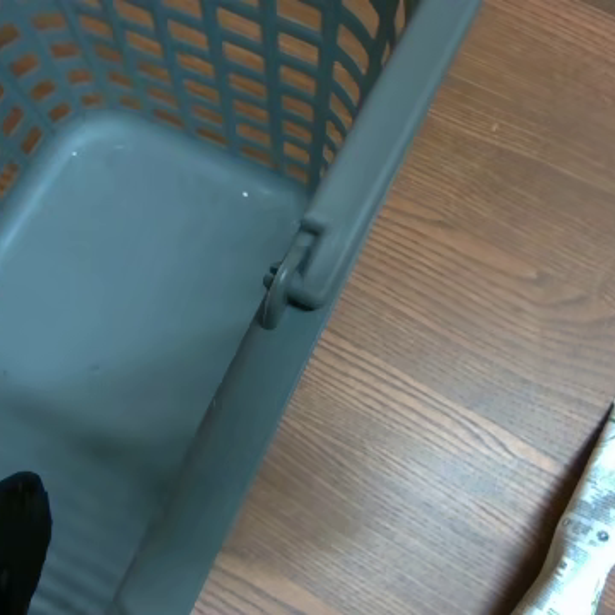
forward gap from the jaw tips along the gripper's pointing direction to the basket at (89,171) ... 35.0 cm
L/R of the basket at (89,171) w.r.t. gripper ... left
